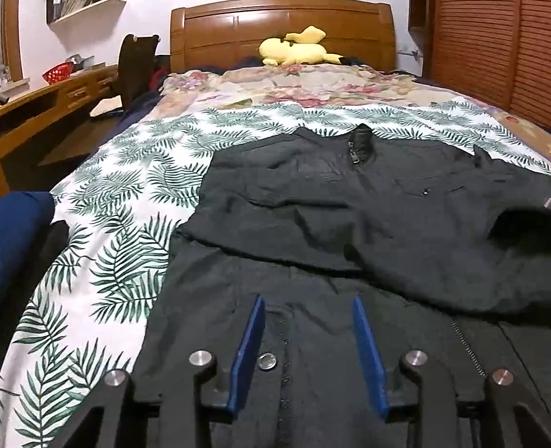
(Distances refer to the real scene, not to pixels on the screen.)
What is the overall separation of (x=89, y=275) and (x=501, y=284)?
447 millimetres

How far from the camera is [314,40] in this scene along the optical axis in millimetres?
1489

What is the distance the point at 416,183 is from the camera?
416mm

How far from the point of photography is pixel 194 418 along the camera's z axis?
5.6cm

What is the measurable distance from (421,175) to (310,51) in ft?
4.50

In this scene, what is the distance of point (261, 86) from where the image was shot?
1.30 meters

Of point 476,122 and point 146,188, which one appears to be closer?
point 146,188

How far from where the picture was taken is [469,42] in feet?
3.33

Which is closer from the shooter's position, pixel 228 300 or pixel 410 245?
pixel 228 300

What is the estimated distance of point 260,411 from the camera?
0.516 feet

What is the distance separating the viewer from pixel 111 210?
0.42 metres

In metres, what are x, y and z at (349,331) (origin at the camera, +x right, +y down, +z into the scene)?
(0.054, 0.080, 0.204)

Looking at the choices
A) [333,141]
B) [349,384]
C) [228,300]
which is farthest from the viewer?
[333,141]

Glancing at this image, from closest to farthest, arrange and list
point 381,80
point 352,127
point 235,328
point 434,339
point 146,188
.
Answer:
point 235,328 < point 434,339 < point 146,188 < point 352,127 < point 381,80

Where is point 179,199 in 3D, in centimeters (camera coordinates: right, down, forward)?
(-14.3, -3.6, 42.4)

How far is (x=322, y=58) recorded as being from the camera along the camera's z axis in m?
1.48

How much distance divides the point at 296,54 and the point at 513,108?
116.1 cm

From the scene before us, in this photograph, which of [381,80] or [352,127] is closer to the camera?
[352,127]

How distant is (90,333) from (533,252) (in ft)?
1.55

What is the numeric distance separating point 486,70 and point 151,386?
152.4 cm

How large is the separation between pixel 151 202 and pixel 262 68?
51.80 inches

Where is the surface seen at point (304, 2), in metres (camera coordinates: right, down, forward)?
(0.137, -1.417, 1.490)

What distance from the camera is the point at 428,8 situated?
3.934 feet
